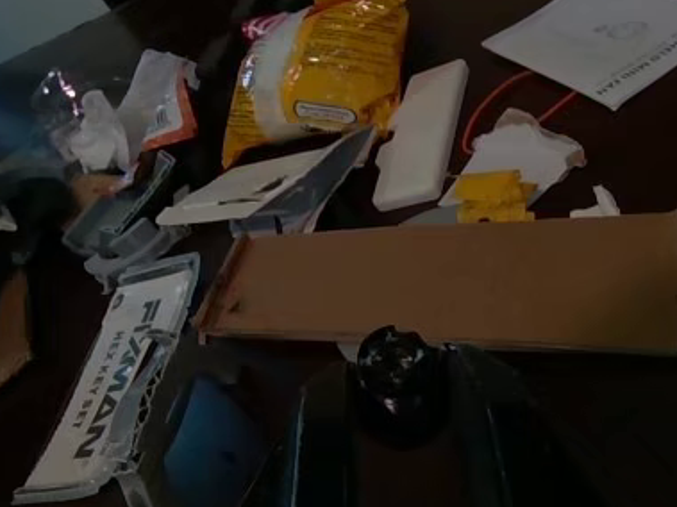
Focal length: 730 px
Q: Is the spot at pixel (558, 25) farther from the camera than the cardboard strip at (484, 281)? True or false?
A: True
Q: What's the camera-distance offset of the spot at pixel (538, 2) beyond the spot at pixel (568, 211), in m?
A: 0.114 meters
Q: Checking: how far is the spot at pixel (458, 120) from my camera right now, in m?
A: 0.312 meters
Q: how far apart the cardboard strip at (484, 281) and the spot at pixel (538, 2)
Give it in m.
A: 0.194 meters
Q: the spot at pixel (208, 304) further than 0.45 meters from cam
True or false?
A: False
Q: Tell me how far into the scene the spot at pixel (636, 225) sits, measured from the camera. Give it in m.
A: 0.204 meters
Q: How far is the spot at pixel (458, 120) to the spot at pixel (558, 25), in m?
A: 0.065 meters
